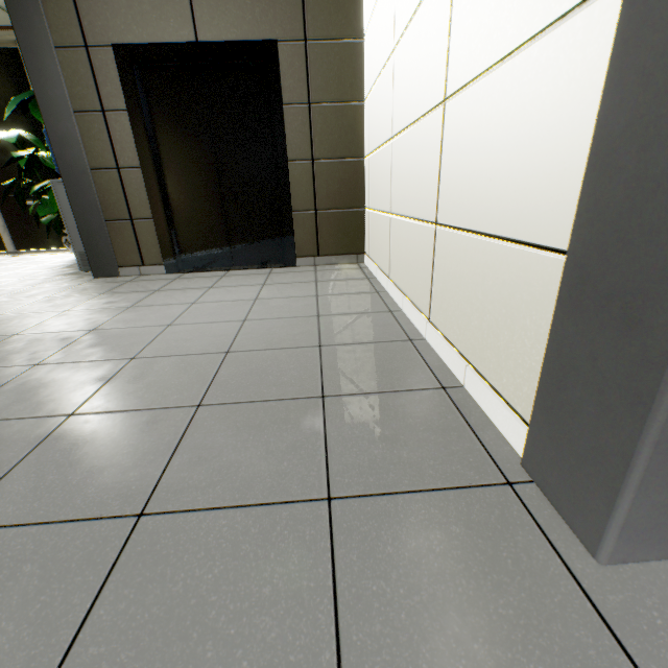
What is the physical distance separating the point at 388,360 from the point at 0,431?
1579 millimetres

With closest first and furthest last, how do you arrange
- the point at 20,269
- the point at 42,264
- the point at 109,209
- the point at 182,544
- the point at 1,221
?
1. the point at 182,544
2. the point at 109,209
3. the point at 20,269
4. the point at 42,264
5. the point at 1,221

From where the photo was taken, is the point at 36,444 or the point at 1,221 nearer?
the point at 36,444

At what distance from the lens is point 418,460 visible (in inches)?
40.1

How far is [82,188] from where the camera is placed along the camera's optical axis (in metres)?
3.46

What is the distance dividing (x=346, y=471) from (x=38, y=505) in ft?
2.83

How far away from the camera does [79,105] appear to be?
3.22 metres

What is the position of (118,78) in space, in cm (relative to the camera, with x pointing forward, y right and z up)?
(316, -204, 242)

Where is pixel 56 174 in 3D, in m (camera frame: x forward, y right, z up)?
(5.30, -4.40, 2.53)

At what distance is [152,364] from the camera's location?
1707 millimetres

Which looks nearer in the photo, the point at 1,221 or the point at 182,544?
the point at 182,544

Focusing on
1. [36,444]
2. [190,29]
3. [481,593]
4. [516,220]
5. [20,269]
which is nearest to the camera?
[481,593]

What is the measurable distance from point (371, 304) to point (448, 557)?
188cm

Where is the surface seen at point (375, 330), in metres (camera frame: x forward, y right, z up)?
(2.00, 0.25, 0.02)

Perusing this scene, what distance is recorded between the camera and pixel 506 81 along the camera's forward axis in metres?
0.98

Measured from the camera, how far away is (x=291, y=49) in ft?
10.4

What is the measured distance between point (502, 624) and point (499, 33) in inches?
59.3

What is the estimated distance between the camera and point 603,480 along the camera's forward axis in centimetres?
69

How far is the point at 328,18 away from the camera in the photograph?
309 cm

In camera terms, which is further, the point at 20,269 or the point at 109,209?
the point at 20,269

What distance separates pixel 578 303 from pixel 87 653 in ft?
3.91

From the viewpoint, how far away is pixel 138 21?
302 cm

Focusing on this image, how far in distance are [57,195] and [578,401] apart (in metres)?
5.11
